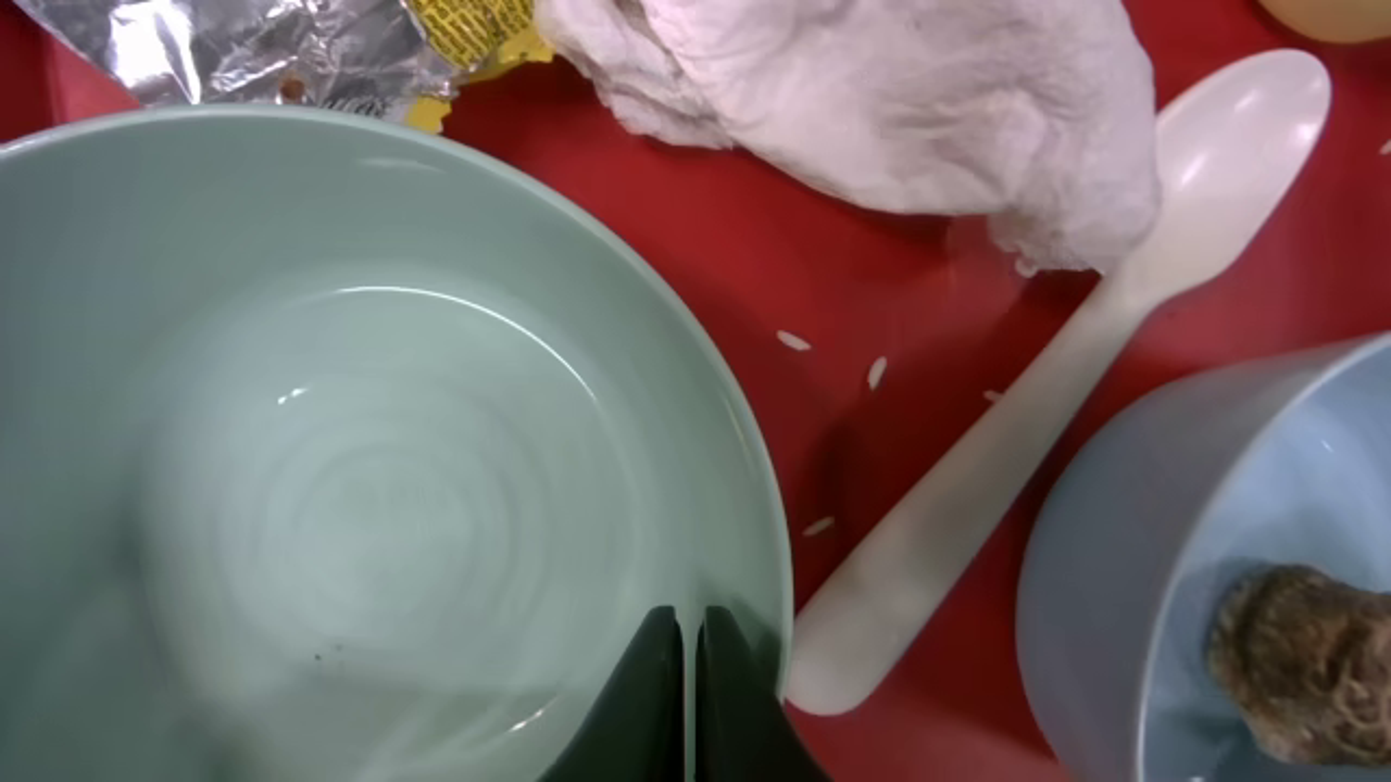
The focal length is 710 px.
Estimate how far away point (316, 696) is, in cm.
12.2
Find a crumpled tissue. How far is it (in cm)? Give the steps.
Location: (872, 87)
Edges: (655, 137), (1153, 137)
Size in pixels = 1153 - 655 = 498 px
Physical size ≈ 7.6 cm
Distance from the camera = focal length * physical size / size in pixels = 710 * 7.6 / 498 = 10.8 cm
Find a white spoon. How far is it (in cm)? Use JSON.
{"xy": [1087, 372], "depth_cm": 13.5}
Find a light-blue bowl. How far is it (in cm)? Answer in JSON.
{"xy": [1129, 568], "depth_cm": 10.8}
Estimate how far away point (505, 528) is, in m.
0.126
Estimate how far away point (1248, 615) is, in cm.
14.3
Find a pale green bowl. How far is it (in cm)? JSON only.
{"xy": [327, 435], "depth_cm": 11.9}
